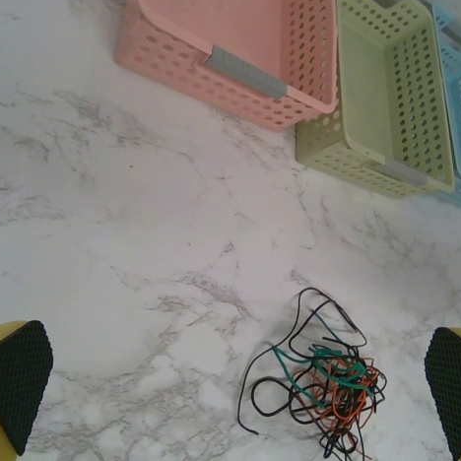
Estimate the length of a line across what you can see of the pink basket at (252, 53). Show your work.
True size ≈ 22.1 cm
Edges: (116, 60), (335, 60)
Size in the image = 335 − 116 = 219 px
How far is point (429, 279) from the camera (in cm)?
56.2
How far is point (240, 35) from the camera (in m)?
0.445
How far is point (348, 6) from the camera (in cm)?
55.1
